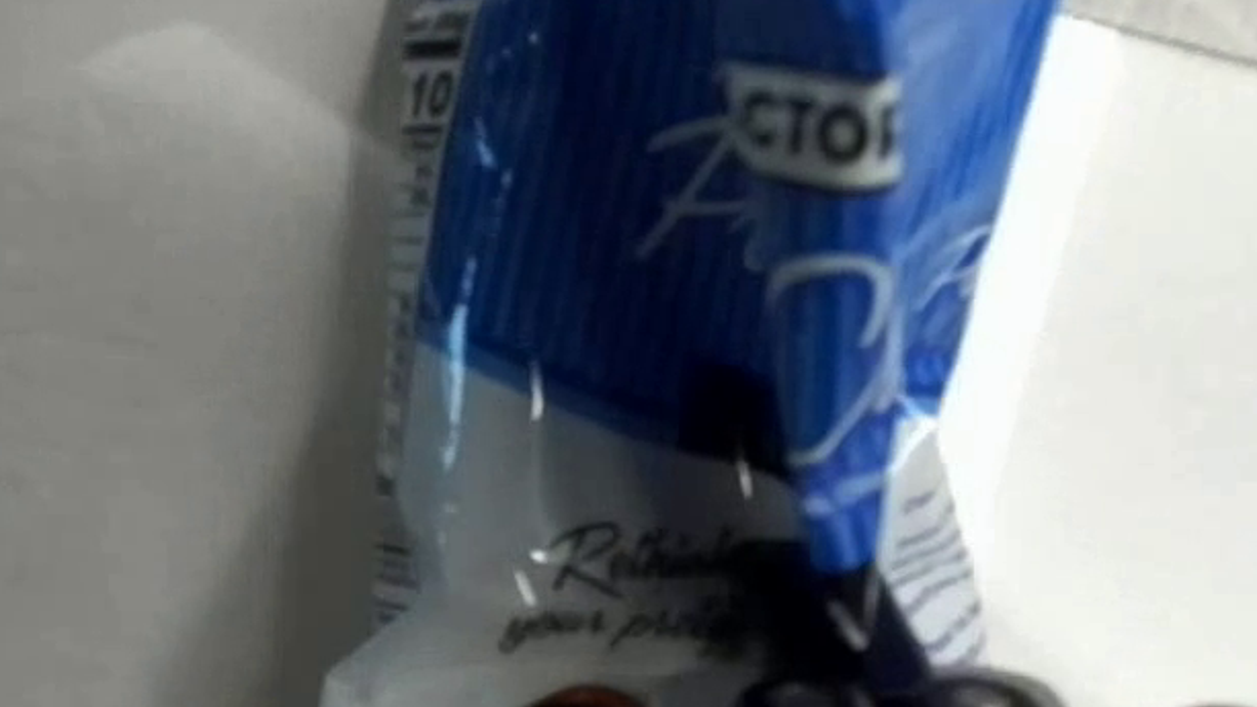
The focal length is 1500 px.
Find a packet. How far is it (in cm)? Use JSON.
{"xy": [728, 31], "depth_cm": 12.6}
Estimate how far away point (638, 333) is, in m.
0.148
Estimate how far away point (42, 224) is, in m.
0.202
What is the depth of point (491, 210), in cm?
14.9
